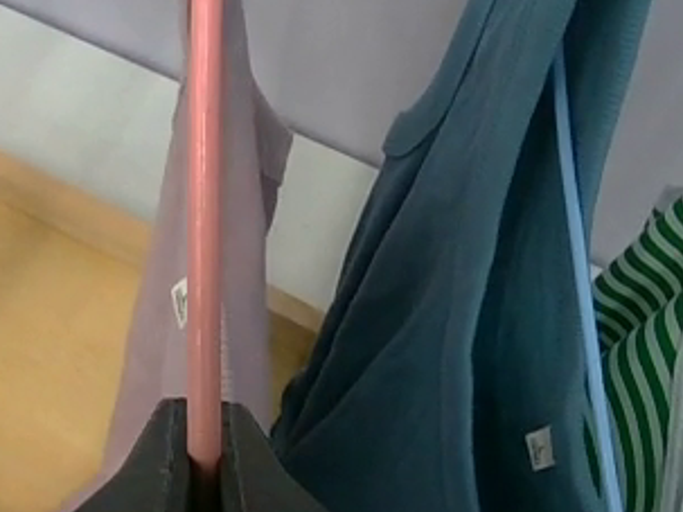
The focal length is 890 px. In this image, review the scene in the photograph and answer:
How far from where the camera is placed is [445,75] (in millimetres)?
327

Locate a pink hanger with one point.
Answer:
(206, 204)

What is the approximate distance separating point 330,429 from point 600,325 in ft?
0.39

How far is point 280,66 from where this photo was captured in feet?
2.03

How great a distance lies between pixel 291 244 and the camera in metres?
0.63

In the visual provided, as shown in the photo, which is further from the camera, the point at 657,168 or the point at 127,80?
the point at 127,80

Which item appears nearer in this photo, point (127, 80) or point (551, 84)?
point (551, 84)

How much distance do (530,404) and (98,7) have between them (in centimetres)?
49.8

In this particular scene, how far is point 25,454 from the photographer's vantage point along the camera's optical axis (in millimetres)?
535

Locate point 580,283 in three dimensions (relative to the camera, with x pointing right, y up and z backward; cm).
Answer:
(6.0, -0.7, -23.7)

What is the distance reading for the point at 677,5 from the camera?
455 mm

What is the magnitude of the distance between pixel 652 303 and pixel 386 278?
95mm

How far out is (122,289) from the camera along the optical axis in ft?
1.94

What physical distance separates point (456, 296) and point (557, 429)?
5.2 cm

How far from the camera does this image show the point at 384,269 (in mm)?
356

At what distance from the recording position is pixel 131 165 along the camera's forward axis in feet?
2.10

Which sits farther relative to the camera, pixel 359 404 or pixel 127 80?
pixel 127 80

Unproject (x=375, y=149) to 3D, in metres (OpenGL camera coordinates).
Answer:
(0.023, 0.077, -0.658)
